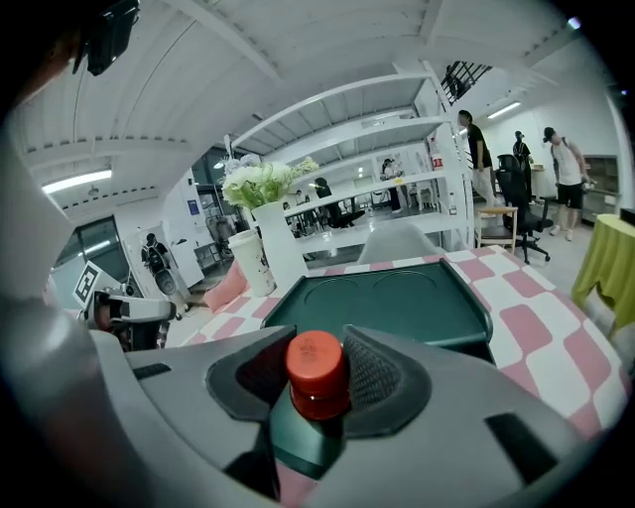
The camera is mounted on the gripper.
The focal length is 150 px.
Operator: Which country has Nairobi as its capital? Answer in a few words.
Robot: Kenya
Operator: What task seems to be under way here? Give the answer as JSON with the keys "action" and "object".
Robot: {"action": "gripping", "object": "red-orange capped item"}
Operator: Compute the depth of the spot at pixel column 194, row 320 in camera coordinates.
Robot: 1.9 m
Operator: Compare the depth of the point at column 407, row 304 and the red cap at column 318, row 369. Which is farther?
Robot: The point at column 407, row 304
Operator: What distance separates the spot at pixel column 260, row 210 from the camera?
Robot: 0.3 m
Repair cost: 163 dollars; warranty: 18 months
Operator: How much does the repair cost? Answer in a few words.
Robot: 163 dollars
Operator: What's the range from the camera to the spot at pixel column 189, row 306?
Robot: 2.4 m
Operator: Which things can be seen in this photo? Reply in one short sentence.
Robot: A gripper, a red-orange cap, a green tray, a checkered tablecloth, flowers in a white vase, a paper cup, chairs, white shelving and several people.
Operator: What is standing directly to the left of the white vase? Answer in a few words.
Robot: A patterned paper cup
